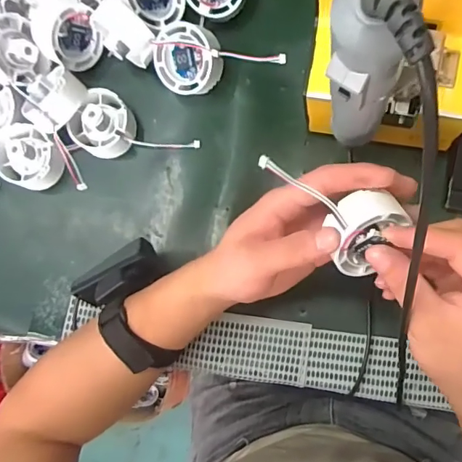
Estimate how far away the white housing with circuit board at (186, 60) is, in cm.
39.3
